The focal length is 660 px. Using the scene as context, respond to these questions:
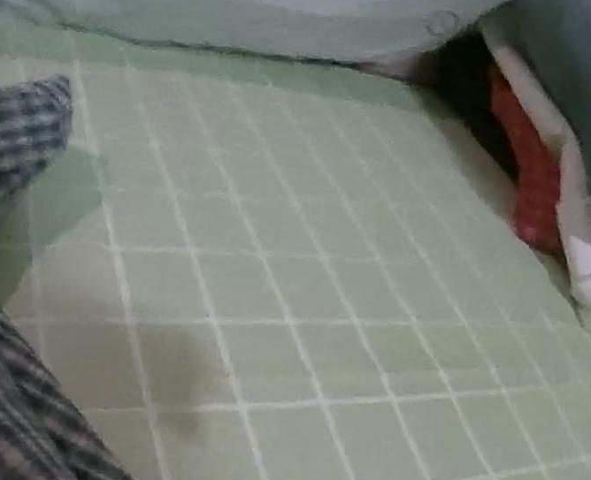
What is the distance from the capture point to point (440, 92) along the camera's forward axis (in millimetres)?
638

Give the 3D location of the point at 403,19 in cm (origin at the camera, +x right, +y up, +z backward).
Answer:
(9.4, 18.4, -52.5)

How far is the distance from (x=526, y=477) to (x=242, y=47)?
39.3cm

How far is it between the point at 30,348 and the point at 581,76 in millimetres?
412

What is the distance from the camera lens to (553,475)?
11.58 inches

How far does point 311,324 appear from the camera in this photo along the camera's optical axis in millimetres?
312

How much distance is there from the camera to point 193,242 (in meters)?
0.327

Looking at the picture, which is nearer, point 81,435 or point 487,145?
point 81,435

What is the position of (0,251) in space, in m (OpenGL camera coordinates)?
(-0.129, -0.002, -0.272)

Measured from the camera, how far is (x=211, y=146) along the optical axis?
1.342 ft

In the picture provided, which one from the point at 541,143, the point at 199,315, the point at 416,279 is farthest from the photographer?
the point at 541,143

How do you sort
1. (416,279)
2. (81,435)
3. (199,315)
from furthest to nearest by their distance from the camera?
(416,279), (199,315), (81,435)

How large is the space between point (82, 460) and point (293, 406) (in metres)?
0.098

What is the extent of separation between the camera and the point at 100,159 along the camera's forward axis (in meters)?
0.357

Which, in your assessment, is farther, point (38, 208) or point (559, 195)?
point (559, 195)

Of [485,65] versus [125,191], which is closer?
[125,191]

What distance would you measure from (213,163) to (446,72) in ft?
1.071

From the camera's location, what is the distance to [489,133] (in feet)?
1.924

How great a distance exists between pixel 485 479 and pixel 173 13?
391 millimetres

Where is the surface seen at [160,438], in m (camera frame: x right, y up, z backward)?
(-0.048, -0.072, -0.228)

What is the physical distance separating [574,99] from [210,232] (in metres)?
0.292

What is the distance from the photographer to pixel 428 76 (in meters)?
0.629

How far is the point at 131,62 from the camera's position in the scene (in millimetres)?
468
